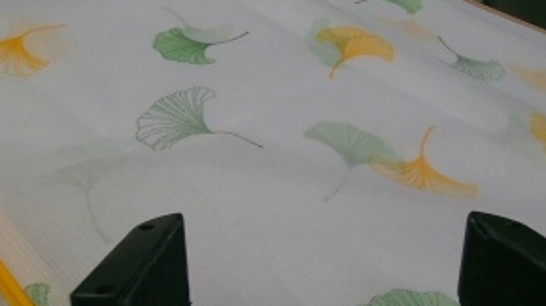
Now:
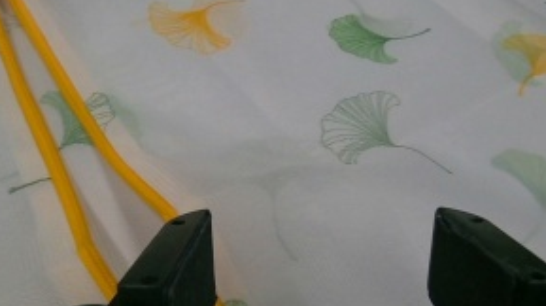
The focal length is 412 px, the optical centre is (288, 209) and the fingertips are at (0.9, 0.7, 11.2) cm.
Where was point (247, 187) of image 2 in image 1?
[59, 185]
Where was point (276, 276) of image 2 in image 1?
[83, 257]
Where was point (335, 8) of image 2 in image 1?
[160, 24]
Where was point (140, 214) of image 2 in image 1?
out of view
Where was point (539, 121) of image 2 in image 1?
[347, 96]
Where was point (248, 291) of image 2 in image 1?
[51, 275]
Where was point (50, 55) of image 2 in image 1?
out of view
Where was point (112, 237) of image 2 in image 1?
out of view
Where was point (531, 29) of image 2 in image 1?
[338, 23]
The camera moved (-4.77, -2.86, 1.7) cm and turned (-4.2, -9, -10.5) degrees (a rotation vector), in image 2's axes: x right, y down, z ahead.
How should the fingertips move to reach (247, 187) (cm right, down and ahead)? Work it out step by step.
Match in image 1: (59, 185)
Lens distortion: small
With the camera's turn undone = (59, 185) rotated by (4.2, 9, 10.5) degrees = (146, 124)
Parallax in x = 146 - 247 = -101 px
Pixels from centre = 146 - 288 = -142 px
Depth = (focal length * move right - pixels from centre * move ahead) / parallax = (412 * (-4.77) - (-142) * 1.7) / (-101) = (-1965.24 - (-241.4)) / (-101) = -1723.84 / (-101) = 17.1 cm
Right of the camera = (x - centre x) * depth / focal length = (247 - 288) * 17.1 / 412 = -1.7 cm
Down from the camera = (y - centre y) * depth / focal length = (187 - 209) * 17.1 / 412 = -0.9 cm
Offset = (right, down, depth) - fingertips = (-1.7, -0.9, 17.1) - (0.9, 0.7, 11.2) = (-2.6, -1.6, 5.9) cm
Between the fingers? no
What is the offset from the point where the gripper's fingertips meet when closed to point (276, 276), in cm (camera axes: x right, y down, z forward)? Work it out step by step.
Match in image 1: (83, 257)
Lens distortion: small
With the camera's turn undone = (83, 257) rotated by (4.2, 9, 10.5) degrees = (156, 195)
Parallax in x = 156 - 276 = -120 px
Pixels from centre = 156 - 288 = -132 px
Depth = (focal length * move right - pixels from centre * move ahead) / parallax = (412 * (-4.77) - (-132) * 1.7) / (-120) = (-1965.24 - (-224.4)) / (-120) = -1740.84 / (-120) = 14.5 cm
Right of the camera = (x - centre x) * depth / focal length = (276 - 288) * 14.5 / 412 = -0.4 cm
Down from the camera = (y - centre y) * depth / focal length = (276 - 209) * 14.5 / 412 = 2.4 cm
Offset = (right, down, depth) - fingertips = (-0.4, 2.4, 14.5) - (0.9, 0.7, 11.2) = (-1.3, 1.7, 3.3) cm
Between the fingers? no
